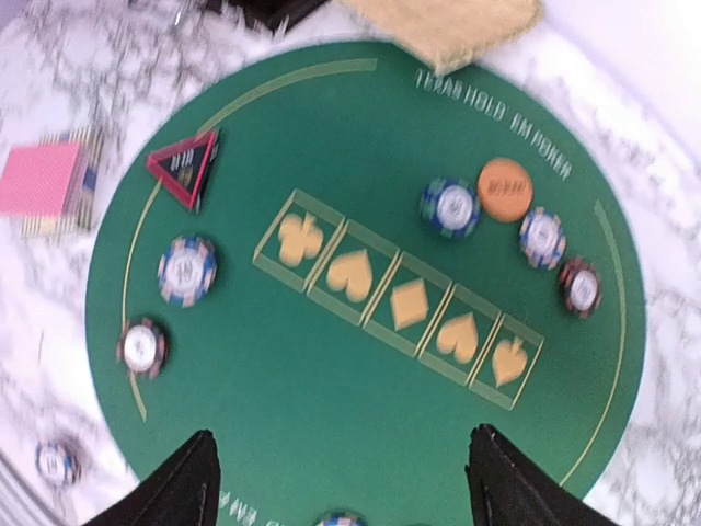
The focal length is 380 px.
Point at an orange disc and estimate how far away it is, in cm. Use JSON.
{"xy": [505, 185], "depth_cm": 28.3}
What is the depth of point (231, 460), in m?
0.233
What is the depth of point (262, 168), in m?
0.277
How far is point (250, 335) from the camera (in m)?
0.252
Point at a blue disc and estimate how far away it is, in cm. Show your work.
Location: (449, 205)
Edge pixels: (449, 179), (449, 237)
Span in pixels = 237 - 179 = 58 px
Physical span ≈ 4.3 cm
Distance from the camera = focal length · physical span / span in pixels = 380 · 4.3 / 58 = 28.2 cm
